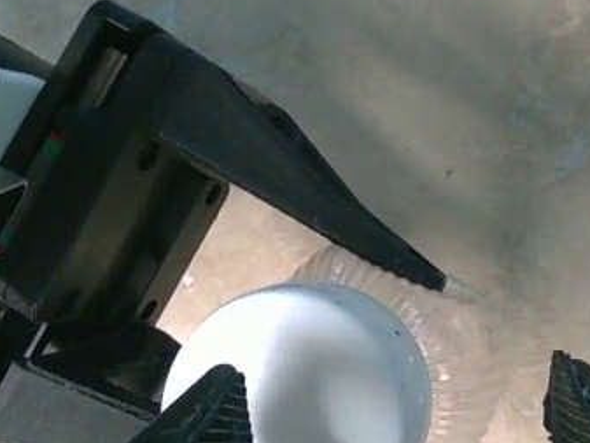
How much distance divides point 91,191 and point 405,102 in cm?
19.6

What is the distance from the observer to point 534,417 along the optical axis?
11.10 inches

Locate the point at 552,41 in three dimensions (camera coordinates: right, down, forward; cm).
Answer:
(12.0, -8.4, 30.3)

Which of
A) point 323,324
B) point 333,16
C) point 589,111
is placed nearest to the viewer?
point 323,324

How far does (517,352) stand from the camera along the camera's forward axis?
0.945 ft

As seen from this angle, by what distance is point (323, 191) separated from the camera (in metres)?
0.160

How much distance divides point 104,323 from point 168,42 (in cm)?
8.2

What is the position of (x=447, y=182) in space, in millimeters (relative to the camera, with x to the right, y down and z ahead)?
(70, -18, 310)

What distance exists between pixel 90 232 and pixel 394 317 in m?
0.080

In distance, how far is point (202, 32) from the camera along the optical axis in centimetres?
36.7

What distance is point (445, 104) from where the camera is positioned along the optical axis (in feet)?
1.036

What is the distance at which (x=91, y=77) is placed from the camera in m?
0.167

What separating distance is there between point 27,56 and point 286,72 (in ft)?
0.548

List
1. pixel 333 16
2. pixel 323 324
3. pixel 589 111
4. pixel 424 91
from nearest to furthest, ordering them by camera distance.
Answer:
pixel 323 324, pixel 589 111, pixel 424 91, pixel 333 16

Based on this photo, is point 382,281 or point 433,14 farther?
point 433,14

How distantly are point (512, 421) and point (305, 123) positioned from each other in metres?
0.167

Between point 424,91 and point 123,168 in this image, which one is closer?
point 123,168

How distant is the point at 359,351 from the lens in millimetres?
105

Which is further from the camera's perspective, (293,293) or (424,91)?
(424,91)

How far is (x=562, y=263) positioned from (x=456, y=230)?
0.049 m

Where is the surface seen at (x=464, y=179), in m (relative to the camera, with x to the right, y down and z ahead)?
(0.078, -0.019, 0.307)

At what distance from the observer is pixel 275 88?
34.7cm

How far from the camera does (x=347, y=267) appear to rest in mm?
166
